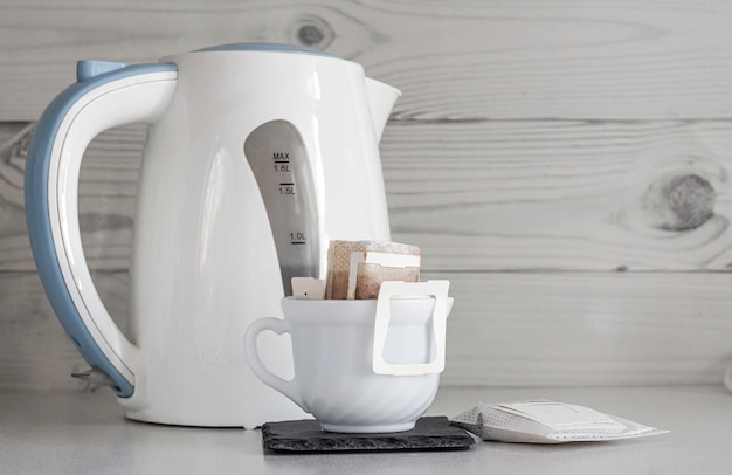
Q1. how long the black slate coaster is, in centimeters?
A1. 10.8 cm

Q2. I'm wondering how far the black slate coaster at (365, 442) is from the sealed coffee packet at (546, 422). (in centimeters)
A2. 9.7 cm

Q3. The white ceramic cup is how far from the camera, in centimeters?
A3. 84.1 cm

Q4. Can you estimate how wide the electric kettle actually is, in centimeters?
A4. 22.5 cm

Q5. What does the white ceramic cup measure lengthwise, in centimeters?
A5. 10.0 cm

